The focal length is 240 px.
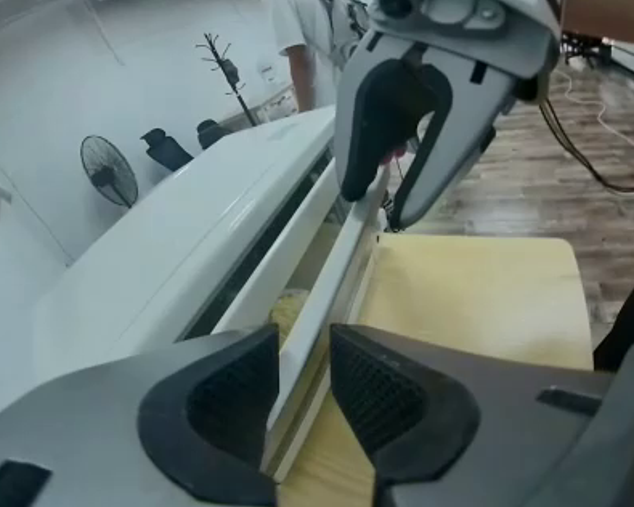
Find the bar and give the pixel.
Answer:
[328,284]

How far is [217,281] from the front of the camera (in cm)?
13.9

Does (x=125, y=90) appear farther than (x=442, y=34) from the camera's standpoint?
Yes

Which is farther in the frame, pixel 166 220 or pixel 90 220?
pixel 90 220

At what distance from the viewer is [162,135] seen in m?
2.084

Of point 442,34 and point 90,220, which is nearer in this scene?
point 442,34

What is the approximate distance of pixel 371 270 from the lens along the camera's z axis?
416 mm

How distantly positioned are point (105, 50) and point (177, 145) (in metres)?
1.453

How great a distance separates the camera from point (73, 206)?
167.6cm

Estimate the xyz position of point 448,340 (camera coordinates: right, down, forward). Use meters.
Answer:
(0.176, 0.122, 0.308)

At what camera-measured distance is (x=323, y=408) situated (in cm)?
31.2

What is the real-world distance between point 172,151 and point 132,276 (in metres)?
2.660

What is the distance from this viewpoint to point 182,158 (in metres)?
2.238

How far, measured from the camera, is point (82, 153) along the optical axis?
145.4 cm

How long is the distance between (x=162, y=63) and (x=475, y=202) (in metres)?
3.608

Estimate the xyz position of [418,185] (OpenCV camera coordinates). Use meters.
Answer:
(0.054, -0.035, 0.121)

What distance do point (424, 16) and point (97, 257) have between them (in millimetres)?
353

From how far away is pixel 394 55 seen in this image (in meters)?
0.108
